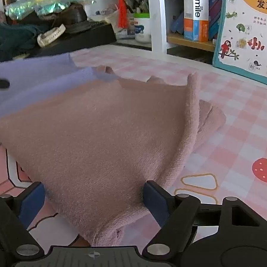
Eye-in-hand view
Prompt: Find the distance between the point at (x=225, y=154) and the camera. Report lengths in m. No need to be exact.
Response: About 0.22 metres from the camera.

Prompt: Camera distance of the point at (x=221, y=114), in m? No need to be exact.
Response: Its depth is about 0.26 metres.

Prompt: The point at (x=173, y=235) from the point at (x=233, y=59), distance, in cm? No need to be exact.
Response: Roughly 46 centimetres in a straight line.

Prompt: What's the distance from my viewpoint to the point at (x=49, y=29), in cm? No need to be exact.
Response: Depth: 71 centimetres.

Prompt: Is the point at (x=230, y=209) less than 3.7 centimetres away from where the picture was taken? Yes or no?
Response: No.

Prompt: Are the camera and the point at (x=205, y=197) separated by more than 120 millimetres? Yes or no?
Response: Yes.

